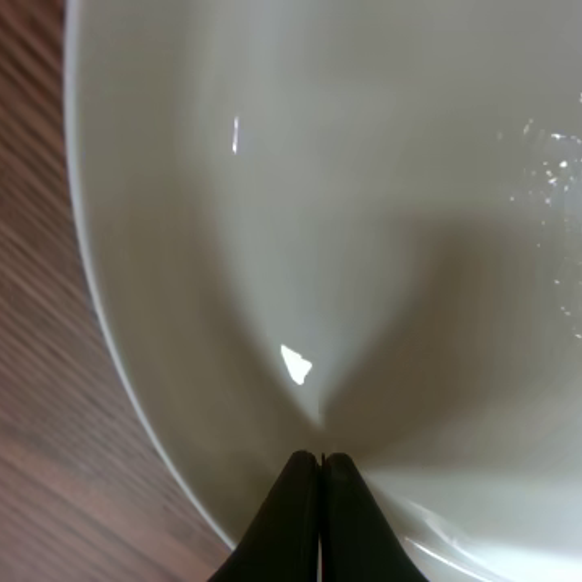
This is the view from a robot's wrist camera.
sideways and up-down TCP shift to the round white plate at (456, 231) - 2.4 cm to the right; 4.2 cm up
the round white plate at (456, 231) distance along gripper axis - 1.3 cm
